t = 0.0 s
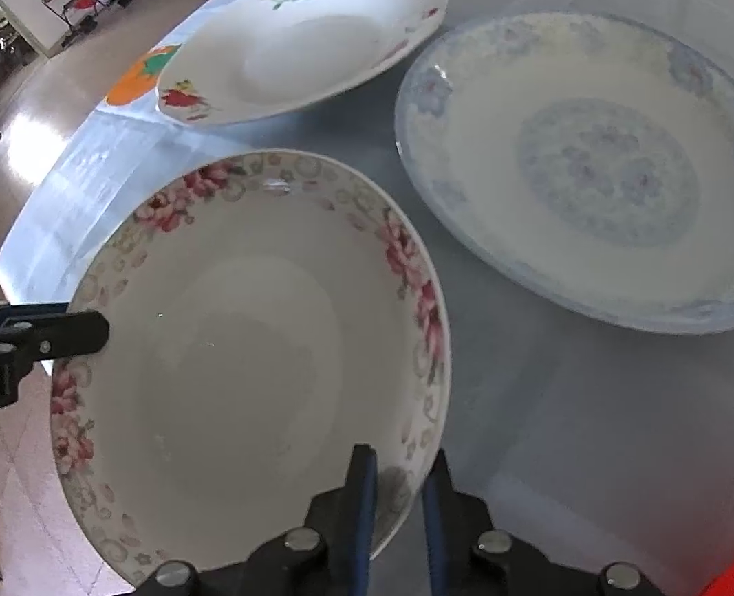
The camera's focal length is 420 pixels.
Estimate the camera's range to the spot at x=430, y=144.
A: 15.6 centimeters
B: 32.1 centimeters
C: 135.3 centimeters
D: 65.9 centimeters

A

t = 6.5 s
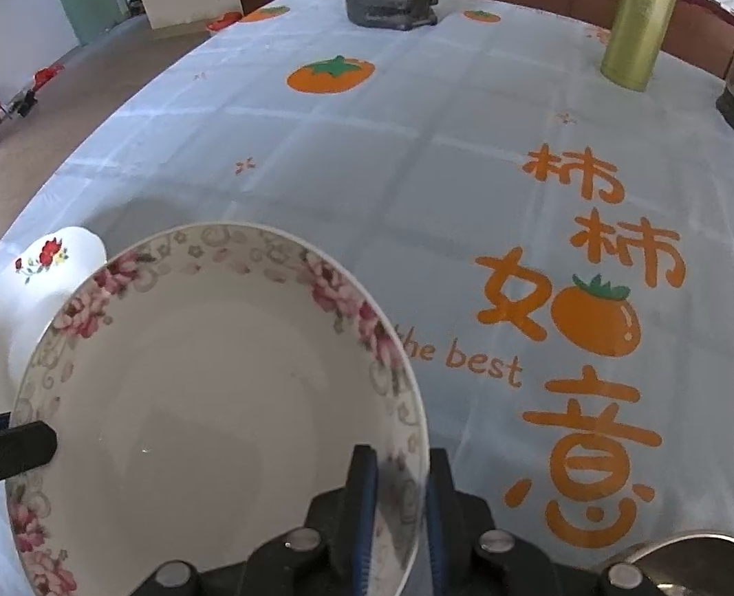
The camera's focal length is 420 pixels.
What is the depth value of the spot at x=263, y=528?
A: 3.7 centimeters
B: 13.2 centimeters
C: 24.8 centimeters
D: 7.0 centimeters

B

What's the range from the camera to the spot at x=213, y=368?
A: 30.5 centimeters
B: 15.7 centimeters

B

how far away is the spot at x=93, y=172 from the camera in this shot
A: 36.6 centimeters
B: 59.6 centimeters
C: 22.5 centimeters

A

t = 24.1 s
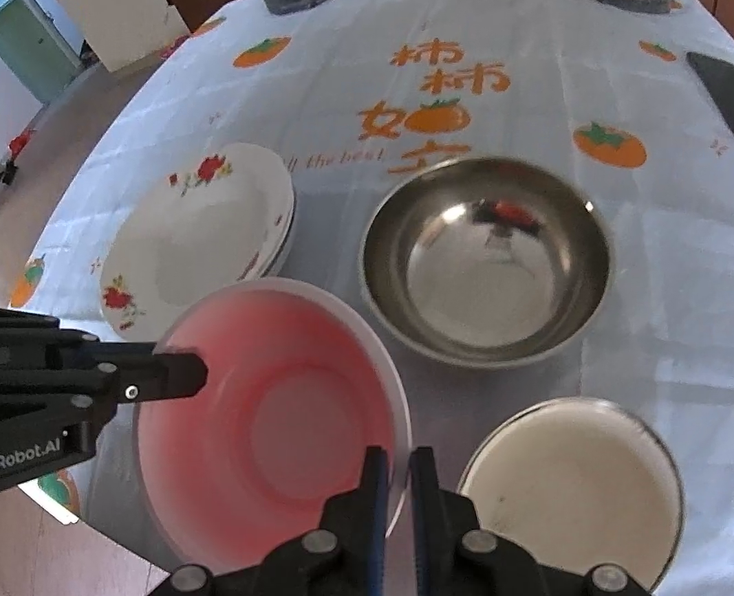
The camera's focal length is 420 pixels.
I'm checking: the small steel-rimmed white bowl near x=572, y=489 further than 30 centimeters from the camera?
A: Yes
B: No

B

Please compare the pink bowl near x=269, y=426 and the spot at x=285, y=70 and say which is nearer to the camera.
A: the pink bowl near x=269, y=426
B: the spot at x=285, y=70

A

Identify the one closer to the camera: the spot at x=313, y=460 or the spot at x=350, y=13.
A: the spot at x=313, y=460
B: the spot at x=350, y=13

A

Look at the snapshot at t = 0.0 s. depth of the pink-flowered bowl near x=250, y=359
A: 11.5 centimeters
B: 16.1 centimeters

B

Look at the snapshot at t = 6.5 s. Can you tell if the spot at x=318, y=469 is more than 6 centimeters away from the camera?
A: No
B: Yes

B

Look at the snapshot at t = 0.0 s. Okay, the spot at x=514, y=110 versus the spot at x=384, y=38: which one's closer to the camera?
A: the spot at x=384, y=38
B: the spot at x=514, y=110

B

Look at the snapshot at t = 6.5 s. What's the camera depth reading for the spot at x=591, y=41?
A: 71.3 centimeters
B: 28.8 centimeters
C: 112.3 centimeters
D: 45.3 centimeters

D

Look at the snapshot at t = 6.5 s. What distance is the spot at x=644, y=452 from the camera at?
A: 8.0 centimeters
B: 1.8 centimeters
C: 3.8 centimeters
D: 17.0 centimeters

D

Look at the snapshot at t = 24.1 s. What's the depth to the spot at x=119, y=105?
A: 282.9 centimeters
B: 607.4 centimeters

A

